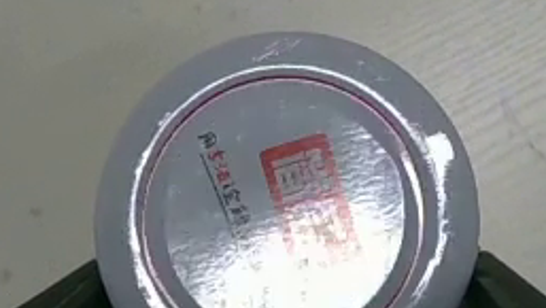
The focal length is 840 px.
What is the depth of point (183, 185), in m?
0.13
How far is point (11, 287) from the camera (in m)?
0.23
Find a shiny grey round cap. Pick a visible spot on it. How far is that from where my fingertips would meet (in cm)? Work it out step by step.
Where the fingertips would meet: at (292, 275), depth ≈ 14.9 cm
Shiny grey round cap: at (285, 213), depth ≈ 13.2 cm
Ahead = object depth − fingertip depth = 13.2 − 14.9 = -1.7 cm
Right of the fingertips ≈ 0.0 cm
Down from the fingertips ≈ -1.2 cm
Straight-line distance = √(ahead² + right² + down²) = √((-1.7)² + 0.0² + (-1.2)²) = 2.1 cm
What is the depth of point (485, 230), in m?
0.23
